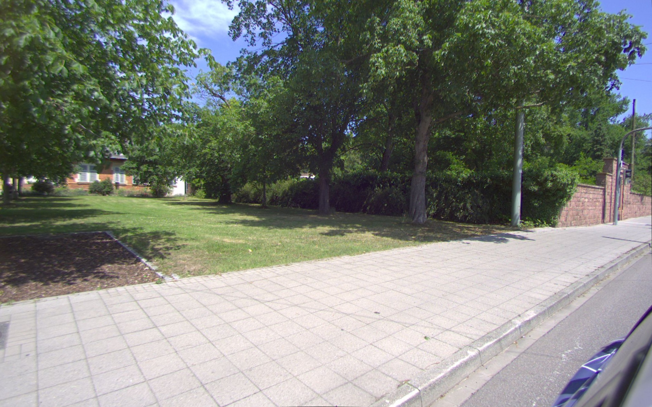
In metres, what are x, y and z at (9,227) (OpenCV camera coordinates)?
(-8.87, 0.77, 9.57)

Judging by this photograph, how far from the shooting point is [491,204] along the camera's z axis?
52.4 ft

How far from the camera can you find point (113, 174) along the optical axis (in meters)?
43.5

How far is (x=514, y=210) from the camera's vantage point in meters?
14.3

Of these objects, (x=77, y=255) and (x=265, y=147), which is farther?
(x=265, y=147)

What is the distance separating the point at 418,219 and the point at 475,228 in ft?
6.92

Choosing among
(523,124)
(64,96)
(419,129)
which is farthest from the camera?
(523,124)

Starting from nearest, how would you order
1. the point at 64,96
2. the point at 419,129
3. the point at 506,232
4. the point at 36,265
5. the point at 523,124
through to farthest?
the point at 64,96 → the point at 36,265 → the point at 506,232 → the point at 419,129 → the point at 523,124

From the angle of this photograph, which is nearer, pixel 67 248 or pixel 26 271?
pixel 26 271

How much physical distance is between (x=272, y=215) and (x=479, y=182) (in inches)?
403

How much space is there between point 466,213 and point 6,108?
1539cm

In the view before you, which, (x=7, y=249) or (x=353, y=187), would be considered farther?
(x=353, y=187)

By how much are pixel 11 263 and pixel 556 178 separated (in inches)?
675

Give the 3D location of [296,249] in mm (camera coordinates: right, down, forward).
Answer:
(-546, 1058, 7402)

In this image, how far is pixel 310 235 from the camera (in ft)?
31.1

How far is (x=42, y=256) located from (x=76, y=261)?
0.90m

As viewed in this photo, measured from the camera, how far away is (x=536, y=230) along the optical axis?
12.4m

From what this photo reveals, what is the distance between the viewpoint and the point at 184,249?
22.4 ft

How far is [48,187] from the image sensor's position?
3727cm

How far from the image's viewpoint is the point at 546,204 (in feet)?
47.5

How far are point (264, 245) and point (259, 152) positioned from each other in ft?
29.7

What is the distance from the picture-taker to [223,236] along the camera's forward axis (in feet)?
28.2

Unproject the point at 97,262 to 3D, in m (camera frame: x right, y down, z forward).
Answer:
(-3.92, 1.06, 5.91)
